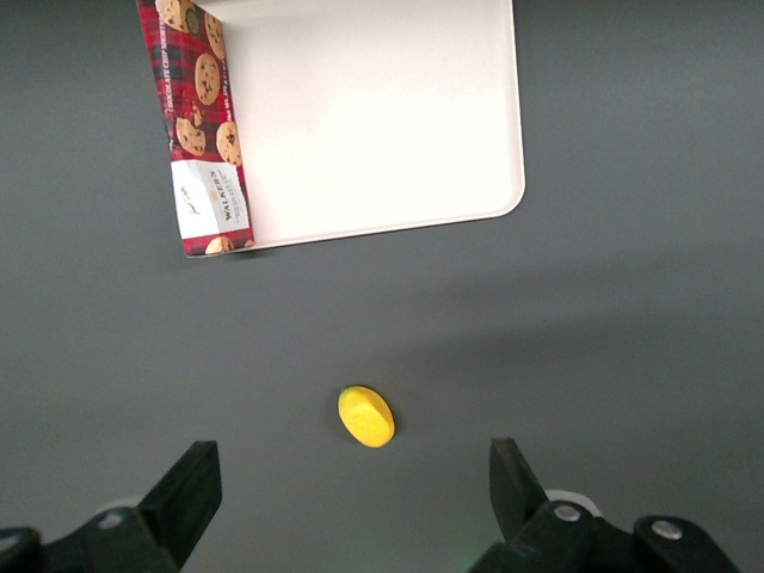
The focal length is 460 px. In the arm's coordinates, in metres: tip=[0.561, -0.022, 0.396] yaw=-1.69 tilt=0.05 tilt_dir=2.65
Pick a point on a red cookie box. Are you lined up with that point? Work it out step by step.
Red cookie box: pixel (182, 35)
Where the gripper would land: (378, 267)
Gap right in the image ≈ -0.175 m
Gap up in the image ≈ 0.230 m
Image right, in the arm's axes = (cos(yaw), sin(yaw)) = (cos(-1.69), sin(-1.69)) = (-0.119, -0.993)
Image up, in the arm's axes = (-sin(yaw), cos(yaw)) = (0.993, -0.119)
Move = gap right · image right + gap up · image up = -0.175 · (-0.119, -0.993) + 0.230 · (0.993, -0.119) = (0.249, 0.146) m
New position = tip + move = (0.561, -0.022) + (0.249, 0.146) = (0.810, 0.124) m
Distance to move = √(0.249² + 0.146²) = 0.289 m
Lined up (within 0.02 m)? 0.289 ≥ 0.02, so no
